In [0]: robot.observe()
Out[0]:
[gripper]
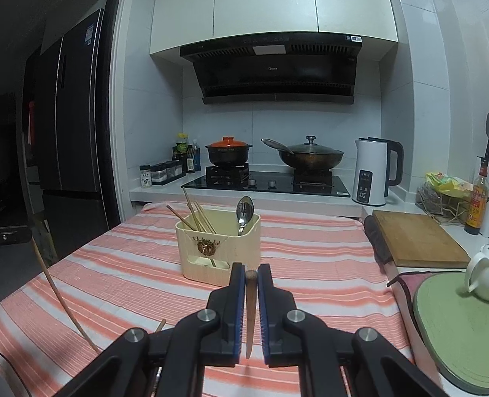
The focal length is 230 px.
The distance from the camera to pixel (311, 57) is 101.1 cm.
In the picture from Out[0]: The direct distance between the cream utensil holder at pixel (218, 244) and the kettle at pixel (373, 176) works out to 62.1 cm.
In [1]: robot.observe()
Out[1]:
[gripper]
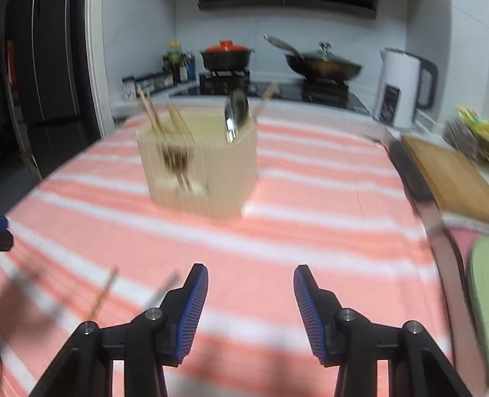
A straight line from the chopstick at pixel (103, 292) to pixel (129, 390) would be 25.2 cm long.
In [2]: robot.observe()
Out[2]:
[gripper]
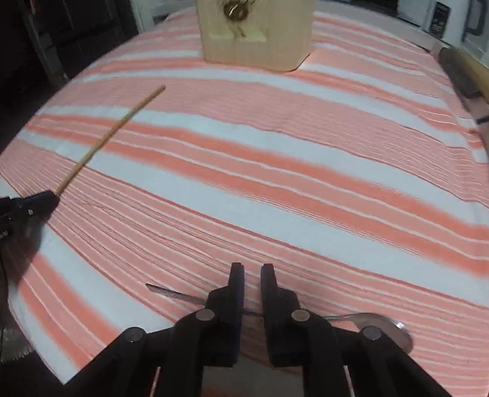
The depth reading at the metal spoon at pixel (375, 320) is 12.4 cm.
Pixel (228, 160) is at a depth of 21.0 cm.
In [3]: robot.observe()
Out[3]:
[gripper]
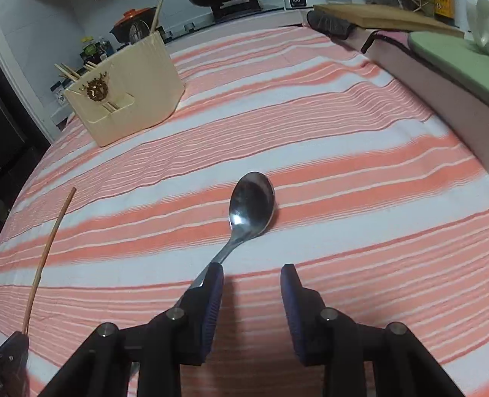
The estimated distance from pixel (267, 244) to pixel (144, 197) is 13.5 cm.
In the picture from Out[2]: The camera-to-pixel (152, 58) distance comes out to 38.9 cm.
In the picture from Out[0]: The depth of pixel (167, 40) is 100.2 cm.
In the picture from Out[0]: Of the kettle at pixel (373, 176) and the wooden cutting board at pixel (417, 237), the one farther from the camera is the kettle.
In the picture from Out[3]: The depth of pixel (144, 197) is 21.5 cm.
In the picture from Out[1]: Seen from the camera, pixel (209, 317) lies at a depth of 22.3 cm.
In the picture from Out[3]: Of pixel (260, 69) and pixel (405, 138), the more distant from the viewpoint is pixel (260, 69).
